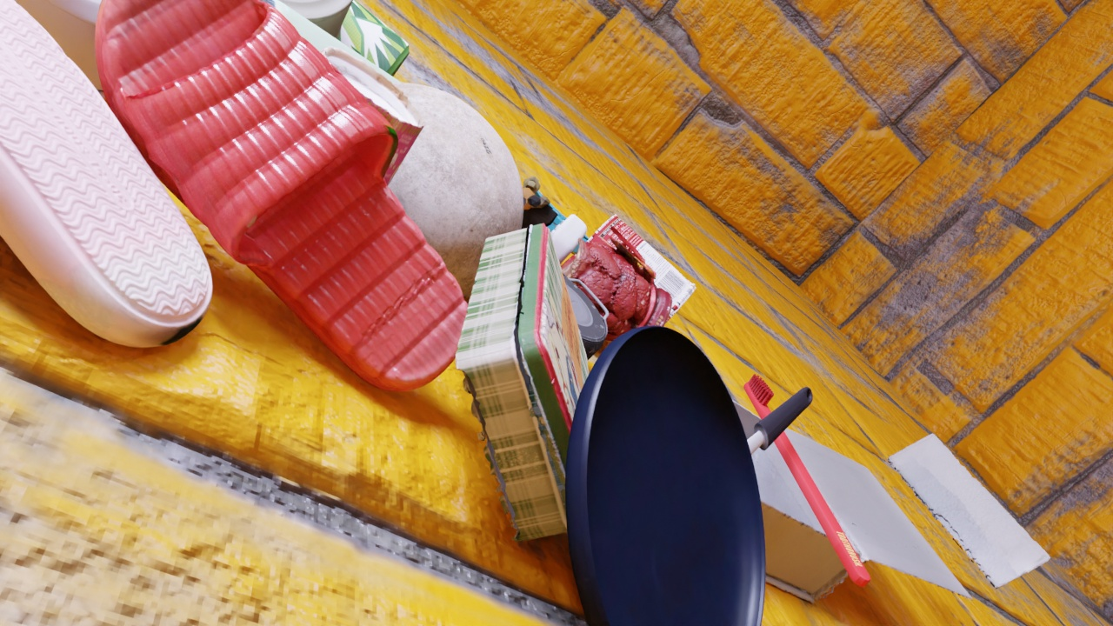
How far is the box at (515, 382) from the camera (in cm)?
46.9
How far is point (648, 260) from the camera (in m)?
0.81
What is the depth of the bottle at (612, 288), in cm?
74.7
